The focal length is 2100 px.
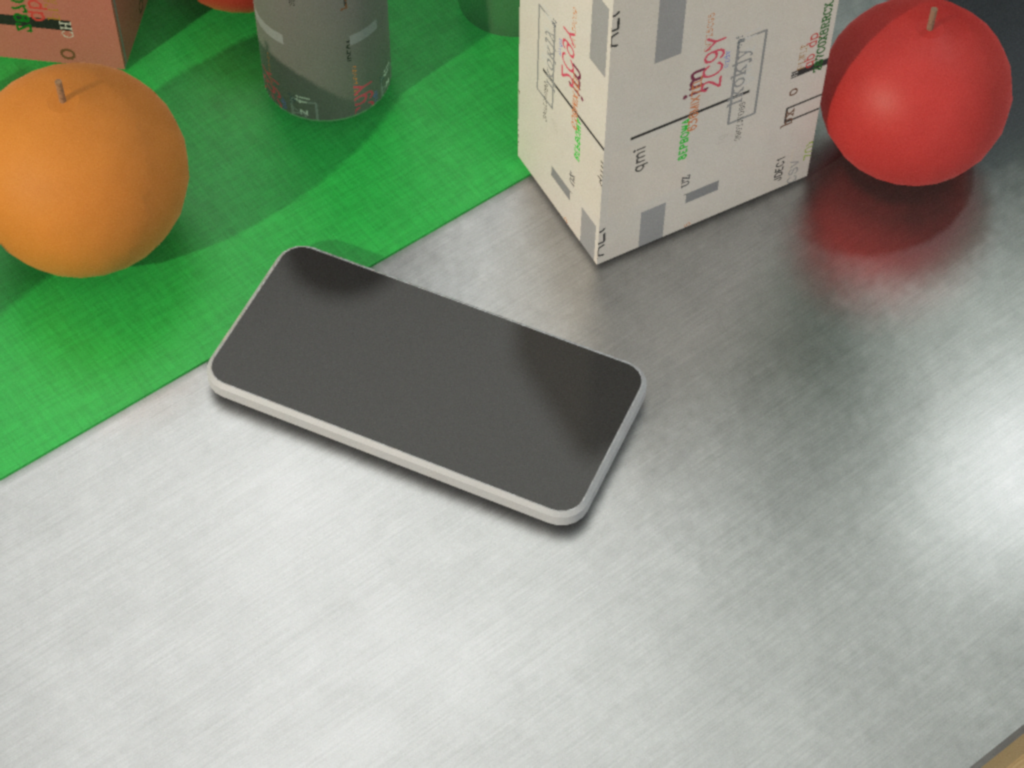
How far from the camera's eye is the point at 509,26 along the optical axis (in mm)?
884

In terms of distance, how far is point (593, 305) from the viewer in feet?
2.652

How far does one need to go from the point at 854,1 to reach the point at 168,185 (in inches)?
12.49

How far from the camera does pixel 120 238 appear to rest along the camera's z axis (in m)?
0.772

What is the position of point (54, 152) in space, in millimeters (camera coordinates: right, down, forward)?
(-165, -83, 756)

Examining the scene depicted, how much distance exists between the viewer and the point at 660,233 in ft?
2.700

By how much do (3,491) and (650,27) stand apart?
28.4 cm

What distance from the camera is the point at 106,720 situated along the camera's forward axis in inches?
27.72

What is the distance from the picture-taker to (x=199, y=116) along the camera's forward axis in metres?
0.862

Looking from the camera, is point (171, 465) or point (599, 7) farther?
point (171, 465)

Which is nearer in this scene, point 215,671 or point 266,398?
point 215,671

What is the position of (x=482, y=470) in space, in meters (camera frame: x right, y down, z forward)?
(-0.011, 0.031, 0.752)

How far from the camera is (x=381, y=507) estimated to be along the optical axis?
2.474 feet

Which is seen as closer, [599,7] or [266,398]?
[599,7]

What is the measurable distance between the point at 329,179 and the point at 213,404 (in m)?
0.116

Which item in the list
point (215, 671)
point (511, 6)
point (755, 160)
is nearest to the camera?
point (215, 671)

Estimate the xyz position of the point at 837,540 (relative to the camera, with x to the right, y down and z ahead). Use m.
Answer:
(0.116, 0.056, 0.747)

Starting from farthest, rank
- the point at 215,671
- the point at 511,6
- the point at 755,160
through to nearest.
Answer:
the point at 511,6 > the point at 755,160 > the point at 215,671

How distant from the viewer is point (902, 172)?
2.669 ft

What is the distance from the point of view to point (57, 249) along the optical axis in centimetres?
77.0

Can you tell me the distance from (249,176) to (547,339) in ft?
0.485

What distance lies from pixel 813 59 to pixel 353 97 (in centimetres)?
18.8

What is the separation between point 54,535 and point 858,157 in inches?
13.32
